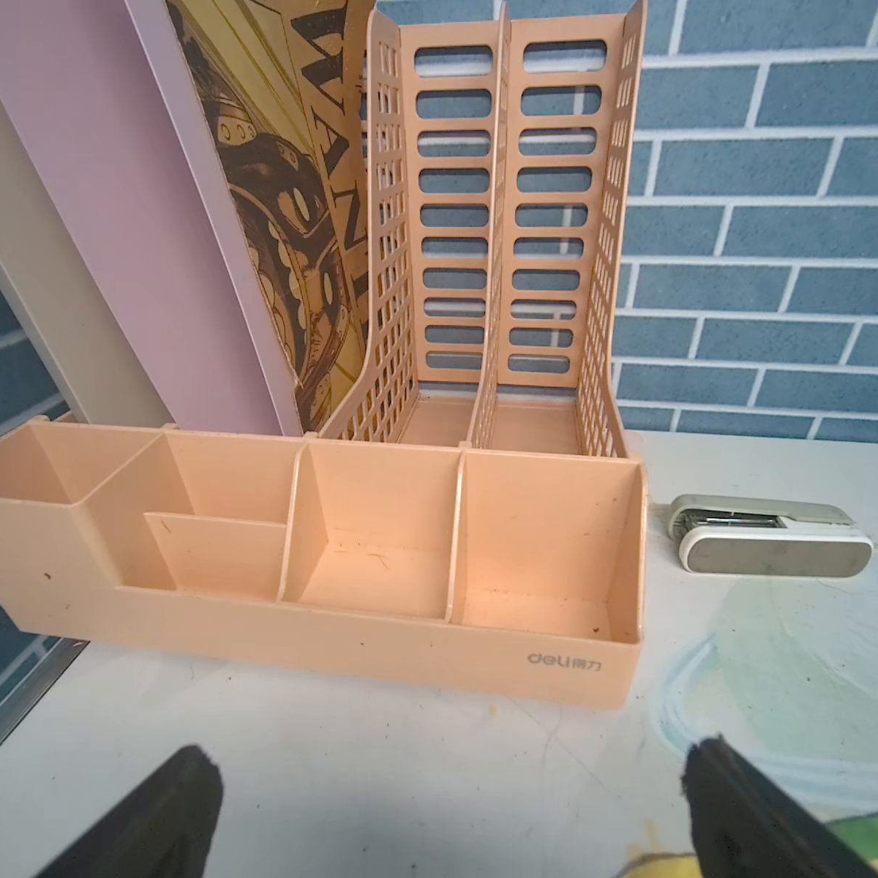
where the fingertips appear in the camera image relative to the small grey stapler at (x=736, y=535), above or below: below
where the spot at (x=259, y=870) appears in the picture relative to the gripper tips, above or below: below
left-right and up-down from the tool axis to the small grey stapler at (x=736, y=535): right 0.171 meters, down 0.077 meters
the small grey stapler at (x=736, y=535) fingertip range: 0.261 meters
